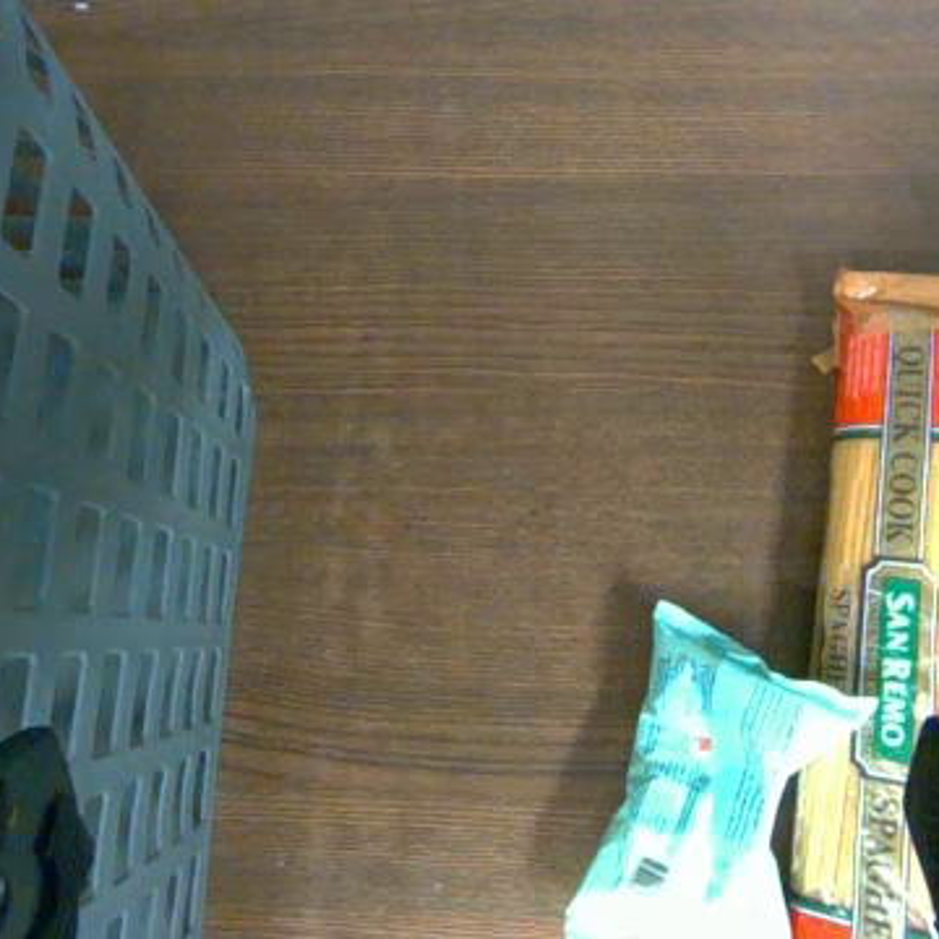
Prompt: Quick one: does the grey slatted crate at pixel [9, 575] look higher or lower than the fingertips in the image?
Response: higher

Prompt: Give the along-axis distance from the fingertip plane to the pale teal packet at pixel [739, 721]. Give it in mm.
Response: 166 millimetres

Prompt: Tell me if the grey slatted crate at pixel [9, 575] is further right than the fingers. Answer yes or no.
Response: no

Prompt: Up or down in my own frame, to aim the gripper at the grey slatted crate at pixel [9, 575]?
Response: down

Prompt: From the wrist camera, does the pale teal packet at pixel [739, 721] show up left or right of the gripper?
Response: right

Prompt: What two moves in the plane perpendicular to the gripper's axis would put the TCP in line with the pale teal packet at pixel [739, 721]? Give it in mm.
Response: right 89 millimetres / down 145 millimetres

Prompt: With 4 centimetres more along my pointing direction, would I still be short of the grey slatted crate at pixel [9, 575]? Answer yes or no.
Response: yes

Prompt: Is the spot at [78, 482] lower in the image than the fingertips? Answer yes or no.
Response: no

